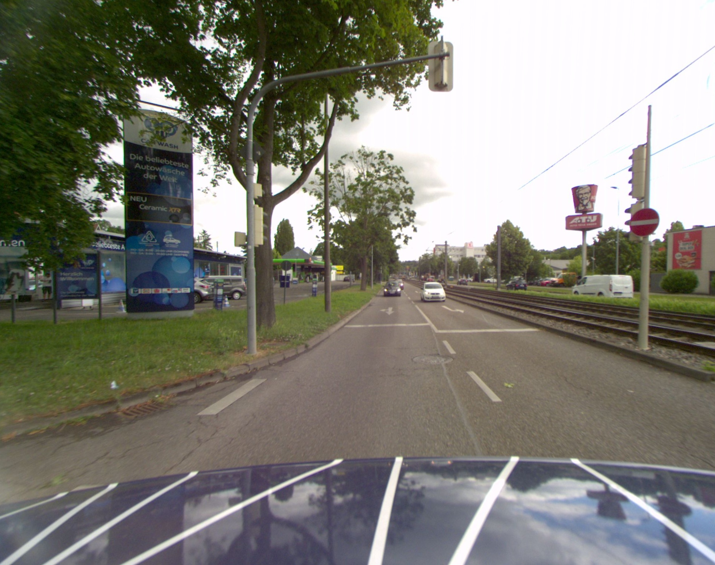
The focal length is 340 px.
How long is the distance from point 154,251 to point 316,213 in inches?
933

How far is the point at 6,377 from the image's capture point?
6204 millimetres

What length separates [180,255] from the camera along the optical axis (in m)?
13.7

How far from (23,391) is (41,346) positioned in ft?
14.2

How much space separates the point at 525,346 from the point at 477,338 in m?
1.38

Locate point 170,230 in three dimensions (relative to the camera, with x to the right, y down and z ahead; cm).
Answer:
(-667, -186, 1350)

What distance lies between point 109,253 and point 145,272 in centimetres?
1910

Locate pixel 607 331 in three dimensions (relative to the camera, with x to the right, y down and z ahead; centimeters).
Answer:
(720, 140, 895)

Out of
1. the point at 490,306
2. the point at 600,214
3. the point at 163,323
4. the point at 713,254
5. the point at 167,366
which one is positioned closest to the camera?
the point at 167,366

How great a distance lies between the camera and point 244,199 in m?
7.35

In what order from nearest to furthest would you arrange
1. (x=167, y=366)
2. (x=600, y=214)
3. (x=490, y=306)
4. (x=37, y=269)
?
(x=167, y=366) < (x=37, y=269) < (x=490, y=306) < (x=600, y=214)

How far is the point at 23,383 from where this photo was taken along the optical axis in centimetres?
578

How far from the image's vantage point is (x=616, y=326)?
10134 millimetres

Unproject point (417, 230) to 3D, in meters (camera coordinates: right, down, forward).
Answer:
(6.85, -5.70, 36.87)

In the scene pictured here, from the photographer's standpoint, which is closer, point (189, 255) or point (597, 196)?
point (189, 255)

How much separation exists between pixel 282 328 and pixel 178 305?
547cm

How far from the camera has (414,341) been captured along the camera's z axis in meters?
9.55

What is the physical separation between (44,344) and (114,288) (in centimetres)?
1422

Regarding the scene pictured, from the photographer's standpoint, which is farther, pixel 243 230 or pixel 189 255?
pixel 189 255

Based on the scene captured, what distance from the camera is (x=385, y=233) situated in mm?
37552

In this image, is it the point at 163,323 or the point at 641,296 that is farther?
the point at 641,296

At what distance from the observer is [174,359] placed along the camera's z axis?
7314 millimetres

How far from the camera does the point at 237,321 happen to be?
13.2m
